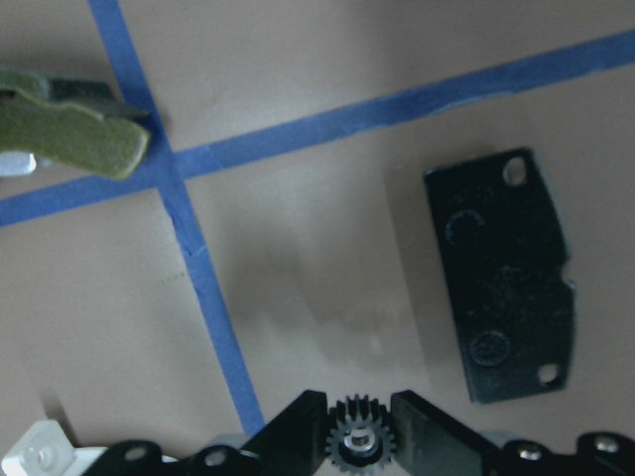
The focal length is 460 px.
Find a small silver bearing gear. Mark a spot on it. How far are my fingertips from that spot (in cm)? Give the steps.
Where the fingertips would meet: pixel (355, 404), depth: about 16.0 cm
Small silver bearing gear: pixel (360, 441), depth: about 14.1 cm
Forward = object depth - fingertip depth = 14.1 - 16.0 = -1.9 cm
Right of the fingertips: about 0.0 cm
Down from the fingertips: about 0.5 cm
Straight-line distance = sqrt(forward^2 + right^2 + down^2) = sqrt((-1.9)^2 + 0.0^2 + 0.5^2) = 2.0 cm
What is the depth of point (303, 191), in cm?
15.9
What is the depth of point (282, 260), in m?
0.166
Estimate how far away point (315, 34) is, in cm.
14.4
